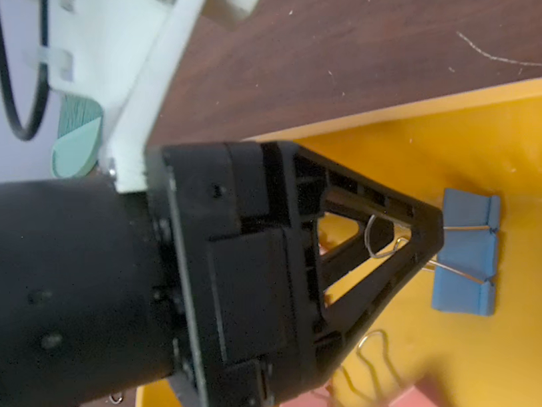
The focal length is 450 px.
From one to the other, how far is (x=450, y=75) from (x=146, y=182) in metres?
0.185

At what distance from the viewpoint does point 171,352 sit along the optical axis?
0.121m

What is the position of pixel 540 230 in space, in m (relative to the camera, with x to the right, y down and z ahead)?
(0.118, 0.010, 0.176)

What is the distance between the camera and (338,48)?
315mm

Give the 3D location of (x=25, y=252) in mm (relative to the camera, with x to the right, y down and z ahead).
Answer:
(-51, 11, 112)

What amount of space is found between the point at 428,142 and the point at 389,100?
0.320 ft

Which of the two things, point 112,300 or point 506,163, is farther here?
point 506,163

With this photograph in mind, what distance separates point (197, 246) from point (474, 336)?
0.456 ft

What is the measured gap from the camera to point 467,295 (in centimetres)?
18.3

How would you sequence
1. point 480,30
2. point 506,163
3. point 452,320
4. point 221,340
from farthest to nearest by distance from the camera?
point 480,30 → point 452,320 → point 506,163 → point 221,340

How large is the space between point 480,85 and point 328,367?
0.170 metres

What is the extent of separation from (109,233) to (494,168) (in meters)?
0.144

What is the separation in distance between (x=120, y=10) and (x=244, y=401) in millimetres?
99

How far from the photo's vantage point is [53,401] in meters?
0.114

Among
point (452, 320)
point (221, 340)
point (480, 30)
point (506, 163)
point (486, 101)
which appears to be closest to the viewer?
point (221, 340)

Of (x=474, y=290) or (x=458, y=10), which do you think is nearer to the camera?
(x=474, y=290)

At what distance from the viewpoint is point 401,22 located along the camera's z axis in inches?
11.00

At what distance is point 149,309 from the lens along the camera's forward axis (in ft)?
0.385

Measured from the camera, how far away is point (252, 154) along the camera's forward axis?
0.119 m

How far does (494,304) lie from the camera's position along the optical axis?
180mm

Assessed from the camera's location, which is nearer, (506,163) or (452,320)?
(506,163)

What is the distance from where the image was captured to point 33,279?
0.362ft

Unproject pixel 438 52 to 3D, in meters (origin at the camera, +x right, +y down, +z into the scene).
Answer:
(0.097, -0.081, 0.252)
